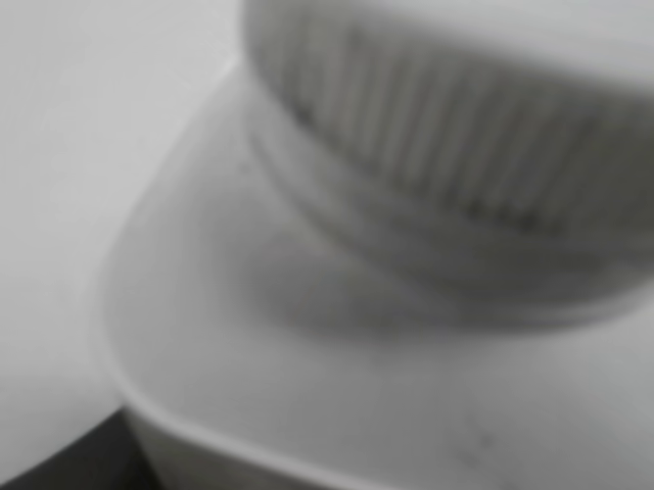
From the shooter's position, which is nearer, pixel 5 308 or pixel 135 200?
pixel 5 308

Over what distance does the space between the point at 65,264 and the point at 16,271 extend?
19mm

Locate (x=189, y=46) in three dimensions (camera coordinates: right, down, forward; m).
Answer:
(-0.104, -0.138, 0.384)

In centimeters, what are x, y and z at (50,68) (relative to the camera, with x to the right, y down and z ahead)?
(-18.1, -10.5, 33.3)

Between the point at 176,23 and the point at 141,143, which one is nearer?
the point at 141,143

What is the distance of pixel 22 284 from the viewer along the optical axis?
0.688 ft

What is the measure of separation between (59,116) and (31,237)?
0.329 ft

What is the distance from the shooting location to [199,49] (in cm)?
38.4

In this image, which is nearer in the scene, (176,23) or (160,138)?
(160,138)

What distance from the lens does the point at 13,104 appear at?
30.0 cm

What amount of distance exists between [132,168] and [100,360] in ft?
0.39

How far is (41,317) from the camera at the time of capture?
0.20m

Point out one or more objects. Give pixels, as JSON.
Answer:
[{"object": "cap", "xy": [460, 134]}]

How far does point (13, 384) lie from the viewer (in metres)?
0.18

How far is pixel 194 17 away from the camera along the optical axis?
42.1 cm

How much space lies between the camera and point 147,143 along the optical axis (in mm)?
292

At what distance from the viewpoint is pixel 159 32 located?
1.290 ft
